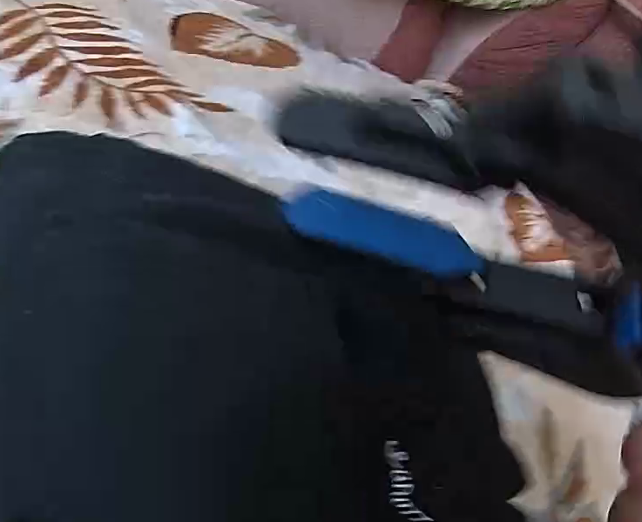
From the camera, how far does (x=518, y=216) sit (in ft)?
1.87

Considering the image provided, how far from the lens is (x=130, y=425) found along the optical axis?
128mm

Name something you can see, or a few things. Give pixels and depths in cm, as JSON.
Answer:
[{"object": "black pants", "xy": [175, 435], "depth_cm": 13.2}]

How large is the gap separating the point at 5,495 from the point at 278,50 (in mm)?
462

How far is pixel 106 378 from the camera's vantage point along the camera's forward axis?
0.13 metres

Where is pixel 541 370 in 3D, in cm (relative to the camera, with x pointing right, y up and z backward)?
(8.5, -3.6, -18.9)

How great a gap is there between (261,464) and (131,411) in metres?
0.04

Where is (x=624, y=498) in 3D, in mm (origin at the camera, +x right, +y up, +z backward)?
(93, -59, -128)

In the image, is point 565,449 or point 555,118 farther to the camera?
point 565,449

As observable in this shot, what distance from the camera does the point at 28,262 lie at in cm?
14.6

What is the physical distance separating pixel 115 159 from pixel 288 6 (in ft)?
1.61

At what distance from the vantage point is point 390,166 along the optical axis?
0.435ft

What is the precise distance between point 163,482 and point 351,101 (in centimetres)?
11.0

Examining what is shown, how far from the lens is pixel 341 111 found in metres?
0.14

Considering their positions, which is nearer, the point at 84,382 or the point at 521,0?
the point at 84,382

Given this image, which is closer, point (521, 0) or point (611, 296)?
point (611, 296)

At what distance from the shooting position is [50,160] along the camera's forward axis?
0.17m

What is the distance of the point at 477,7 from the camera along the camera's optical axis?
65.7 centimetres
